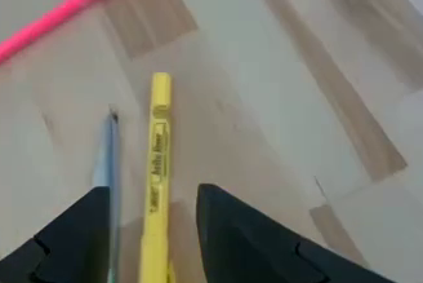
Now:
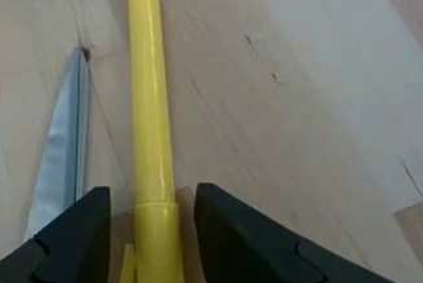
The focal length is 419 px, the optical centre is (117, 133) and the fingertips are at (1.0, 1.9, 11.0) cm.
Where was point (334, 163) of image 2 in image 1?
[271, 180]
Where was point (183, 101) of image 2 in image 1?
[178, 147]
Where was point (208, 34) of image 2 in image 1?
[193, 100]
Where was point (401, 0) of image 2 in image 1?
[319, 73]
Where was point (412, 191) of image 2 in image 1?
[320, 196]
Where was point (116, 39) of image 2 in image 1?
[135, 107]
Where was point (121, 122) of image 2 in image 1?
[139, 163]
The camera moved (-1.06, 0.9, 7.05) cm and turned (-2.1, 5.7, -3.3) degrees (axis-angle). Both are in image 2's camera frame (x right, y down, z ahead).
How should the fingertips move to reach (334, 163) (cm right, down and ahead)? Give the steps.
Match in image 1: (271, 180)
Lens distortion: small
Without the rotation = (271, 180) rotated by (2.1, -5.7, 3.3) degrees = (222, 171)
Shift in x = 222 - 334 = -112 px
Pixels from centre = 222 - 117 = 105 px
Depth = (focal length * move right - pixels from centre * move ahead) / shift = (419 * (-1.06) - 105 * 7.05) / (-112) = (-444.14 - 740.25) / (-112) = -1184.39 / (-112) = 10.6 cm
Right of the camera = (x - centre x) * depth / focal length = (334 - 117) * 10.6 / 419 = 5.5 cm
Down from the camera = (y - centre y) * depth / focal length = (163 - 133) * 10.6 / 419 = 0.8 cm
Offset = (right, down, depth) - fingertips = (5.5, 0.8, 10.6) - (1.0, 1.9, 11.0) = (4.5, -1.1, -0.4) cm
If I closed now, would that point be between the fingertips? maybe
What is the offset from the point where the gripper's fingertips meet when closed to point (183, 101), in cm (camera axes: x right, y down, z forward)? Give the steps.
Match in image 1: (178, 147)
Lens distortion: small
Without the rotation = (178, 147) rotated by (2.1, -5.7, 3.3) degrees = (135, 134)
Shift in x = 135 - 183 = -48 px
Pixels from centre = 135 - 117 = 18 px
Depth = (focal length * move right - pixels from centre * move ahead) / shift = (419 * (-1.06) - 18 * 7.05) / (-48) = (-444.14 - 126.9) / (-48) = -571.04 / (-48) = 11.9 cm
Right of the camera = (x - centre x) * depth / focal length = (183 - 117) * 11.9 / 419 = 1.9 cm
Down from the camera = (y - centre y) * depth / focal length = (101 - 133) * 11.9 / 419 = -0.9 cm
Offset = (right, down, depth) - fingertips = (1.9, -0.9, 11.9) - (1.0, 1.9, 11.0) = (0.9, -2.8, 0.9) cm
If I closed now, would that point be between the fingertips? no
